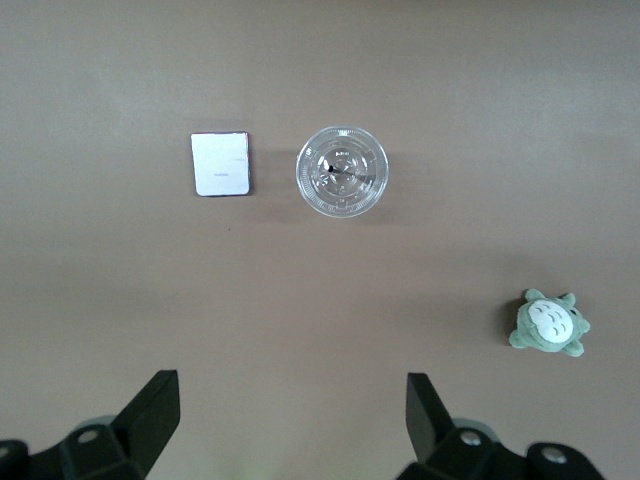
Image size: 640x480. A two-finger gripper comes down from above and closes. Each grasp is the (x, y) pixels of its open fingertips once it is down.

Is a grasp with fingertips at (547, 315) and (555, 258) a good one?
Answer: No

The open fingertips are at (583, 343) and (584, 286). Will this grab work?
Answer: No

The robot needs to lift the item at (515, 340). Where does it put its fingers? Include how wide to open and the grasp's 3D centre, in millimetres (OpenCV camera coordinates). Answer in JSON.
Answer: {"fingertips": [[556, 297], [559, 354]], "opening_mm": 90, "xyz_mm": [342, 123, 556]}

